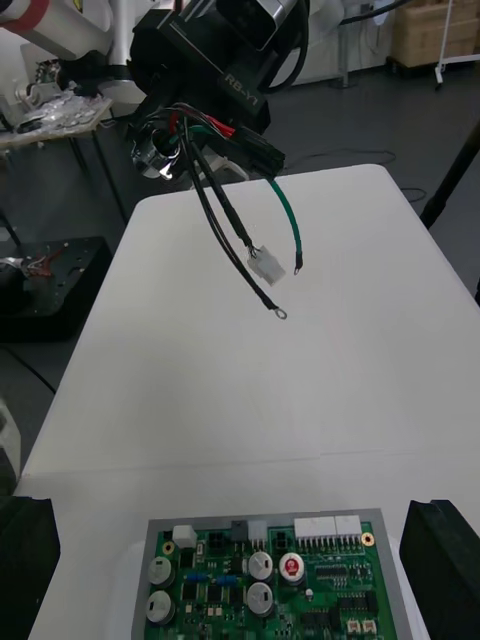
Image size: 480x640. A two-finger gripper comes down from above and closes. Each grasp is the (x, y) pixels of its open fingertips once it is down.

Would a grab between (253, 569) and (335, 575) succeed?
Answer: No

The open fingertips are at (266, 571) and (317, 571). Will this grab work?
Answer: No

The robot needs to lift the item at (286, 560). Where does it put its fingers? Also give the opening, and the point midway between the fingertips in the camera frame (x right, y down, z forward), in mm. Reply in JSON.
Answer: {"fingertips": [[290, 536], [298, 611]], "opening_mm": 47, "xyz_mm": [44, 183, 284]}

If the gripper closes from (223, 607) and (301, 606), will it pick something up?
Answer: Yes

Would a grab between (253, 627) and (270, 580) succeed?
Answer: No

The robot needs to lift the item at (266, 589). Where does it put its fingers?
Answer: [[240, 604], [283, 601]]

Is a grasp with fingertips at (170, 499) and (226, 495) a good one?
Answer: No

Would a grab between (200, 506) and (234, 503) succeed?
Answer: No

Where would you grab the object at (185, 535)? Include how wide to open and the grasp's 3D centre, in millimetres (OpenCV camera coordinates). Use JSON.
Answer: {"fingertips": [[167, 538], [206, 533]], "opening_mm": 33, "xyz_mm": [-38, 173, 313]}

